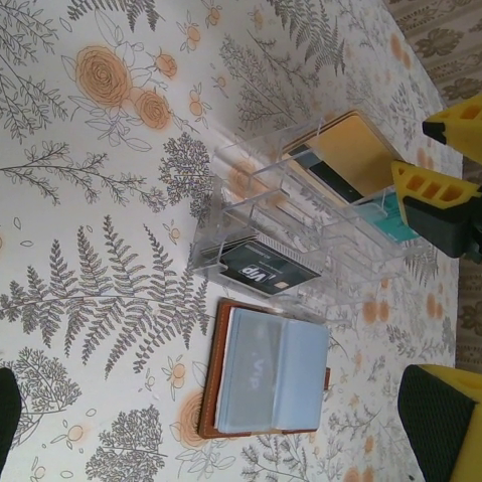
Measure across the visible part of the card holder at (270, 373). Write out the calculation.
Actual span ~ 9.9 cm
Edges: (257, 433), (278, 314)
Apparent span = sqrt((278 - 257)**2 + (433 - 314)**2) = 121 px
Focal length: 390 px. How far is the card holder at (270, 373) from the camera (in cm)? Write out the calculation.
Depth = focal length * actual span / apparent span = 390 * 9.9 / 121 = 31.9 cm
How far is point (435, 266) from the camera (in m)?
0.653
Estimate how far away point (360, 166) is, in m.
0.274
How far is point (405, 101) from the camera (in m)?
0.605
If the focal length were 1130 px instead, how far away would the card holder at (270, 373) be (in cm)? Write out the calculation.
Depth = focal length * actual span / apparent span = 1130 * 9.9 / 121 = 92.5 cm
